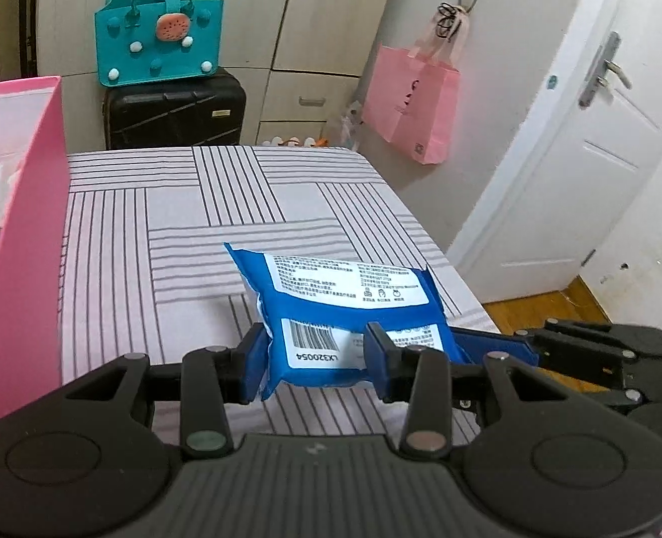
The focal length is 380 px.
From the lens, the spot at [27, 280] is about 5.8 in away.
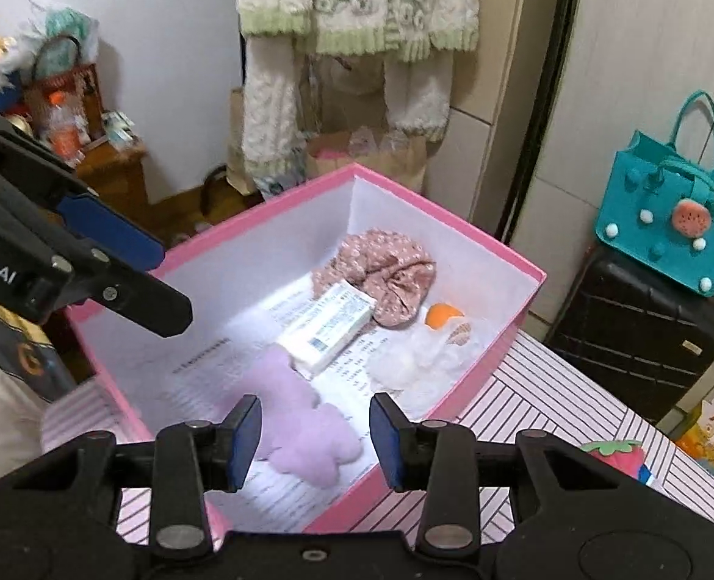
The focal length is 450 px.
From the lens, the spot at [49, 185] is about 6.6 in away.
